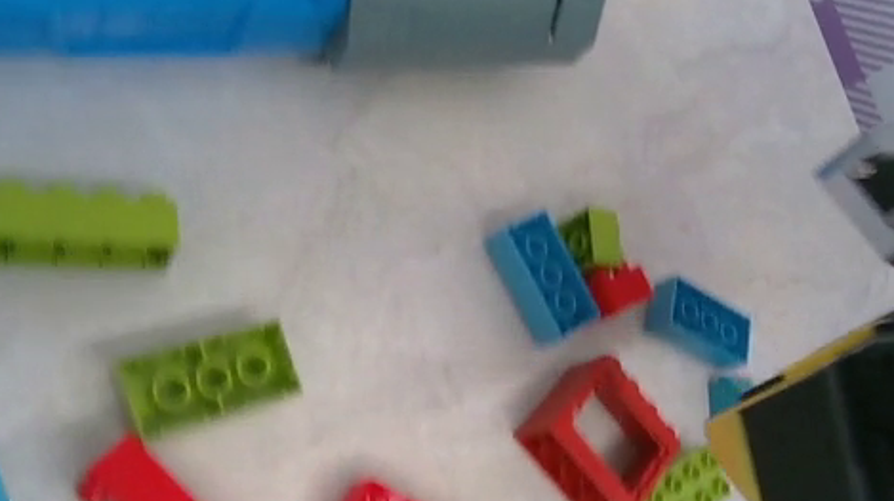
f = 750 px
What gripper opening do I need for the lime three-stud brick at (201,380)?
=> 2.8 centimeters.
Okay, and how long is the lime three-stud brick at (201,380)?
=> 6.2 centimeters.
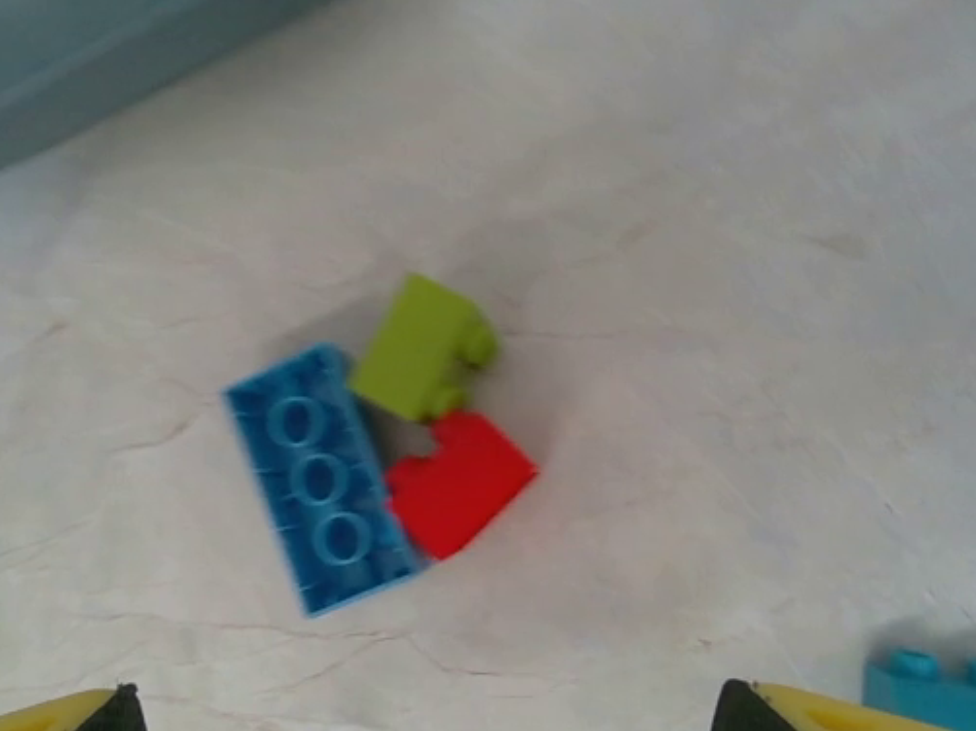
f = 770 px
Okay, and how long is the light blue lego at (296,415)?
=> 6.2 centimeters.
